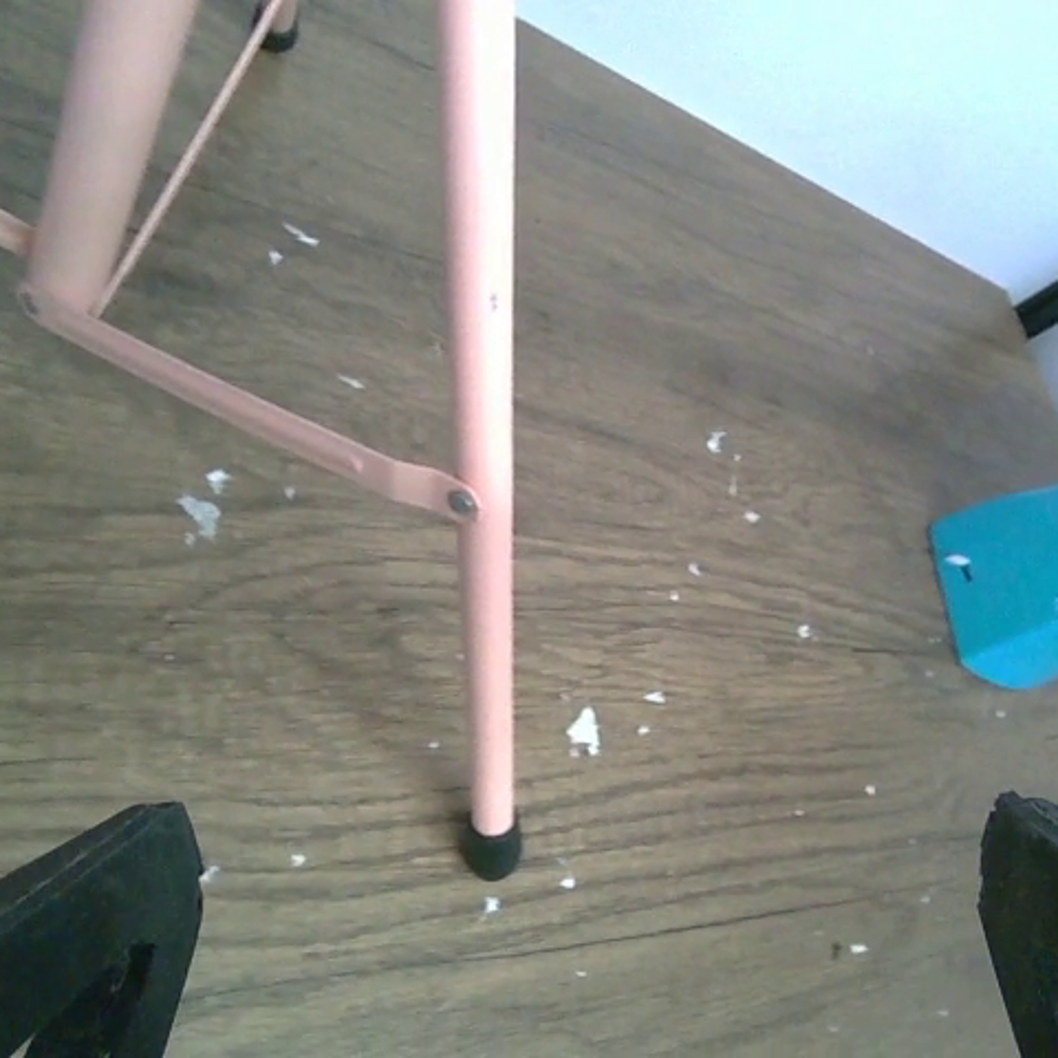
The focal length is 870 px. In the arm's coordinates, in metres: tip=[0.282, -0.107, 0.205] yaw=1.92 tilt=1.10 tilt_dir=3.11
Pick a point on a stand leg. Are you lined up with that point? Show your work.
Stand leg: pixel (131, 42)
Where the gripper would land, going straight down: (166, 969)
Error right in the image: about -0.077 m
Error up in the image: about 0.169 m
Image right, in the arm's axes = (cos(yaw), sin(yaw)) = (cos(1.92), sin(1.92)) = (-0.342, 0.940)
Image up, in the arm's axes = (-sin(yaw), cos(yaw)) = (-0.940, -0.342)
Move = error right * image right + error up * image up = -0.077 * (-0.342, 0.940) + 0.169 * (-0.940, -0.342) = (-0.133, -0.130) m
New position = tip + move = (0.282, -0.107) + (-0.133, -0.130) = (0.149, -0.237) m
Distance to move = sqrt((-0.133)^2 + (-0.130)^2) = 0.186 m
Lined up (within 0.02 m)? 0.186 >= 0.02, so no
